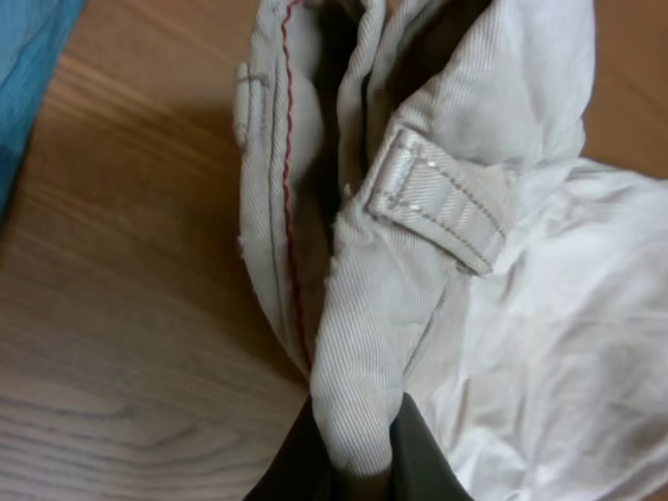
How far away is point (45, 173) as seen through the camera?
0.794 feet

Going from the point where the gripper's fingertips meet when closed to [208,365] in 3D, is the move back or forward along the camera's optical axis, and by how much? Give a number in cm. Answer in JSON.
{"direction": "forward", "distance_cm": 18.1}

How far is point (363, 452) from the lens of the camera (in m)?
0.07

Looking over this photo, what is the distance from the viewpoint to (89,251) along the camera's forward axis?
0.824ft

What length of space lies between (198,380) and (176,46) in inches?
7.58

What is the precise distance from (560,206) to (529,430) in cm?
18.3

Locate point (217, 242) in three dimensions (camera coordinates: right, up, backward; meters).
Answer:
(-0.068, 0.004, -0.272)

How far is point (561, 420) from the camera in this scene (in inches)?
14.43

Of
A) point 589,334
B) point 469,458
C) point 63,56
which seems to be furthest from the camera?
point 589,334

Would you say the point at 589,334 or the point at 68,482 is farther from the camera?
the point at 589,334

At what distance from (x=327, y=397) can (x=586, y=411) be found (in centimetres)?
39.1

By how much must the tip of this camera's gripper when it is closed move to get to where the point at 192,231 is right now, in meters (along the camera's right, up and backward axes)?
(-0.086, 0.045, -0.172)

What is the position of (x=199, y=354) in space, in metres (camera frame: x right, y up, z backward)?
(-0.079, -0.062, -0.274)

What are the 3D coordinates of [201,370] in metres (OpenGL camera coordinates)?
(-0.079, -0.072, -0.275)

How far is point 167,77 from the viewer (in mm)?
257

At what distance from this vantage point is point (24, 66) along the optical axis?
0.22 m

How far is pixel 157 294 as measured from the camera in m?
0.26

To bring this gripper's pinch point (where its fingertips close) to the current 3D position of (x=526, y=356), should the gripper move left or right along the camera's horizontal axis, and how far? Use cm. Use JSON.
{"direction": "right", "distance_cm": 15.0}

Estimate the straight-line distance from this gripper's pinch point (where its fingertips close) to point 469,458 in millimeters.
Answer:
294

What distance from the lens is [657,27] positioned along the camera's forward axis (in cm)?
37.6

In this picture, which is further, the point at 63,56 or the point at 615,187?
the point at 615,187

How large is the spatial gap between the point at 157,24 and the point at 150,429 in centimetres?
22.9

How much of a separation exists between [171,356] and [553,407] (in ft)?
0.98

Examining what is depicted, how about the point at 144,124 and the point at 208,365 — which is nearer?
the point at 144,124

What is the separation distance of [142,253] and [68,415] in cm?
9.6

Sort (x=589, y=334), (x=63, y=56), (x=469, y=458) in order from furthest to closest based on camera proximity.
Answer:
(x=589, y=334), (x=469, y=458), (x=63, y=56)

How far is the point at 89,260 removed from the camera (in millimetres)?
252
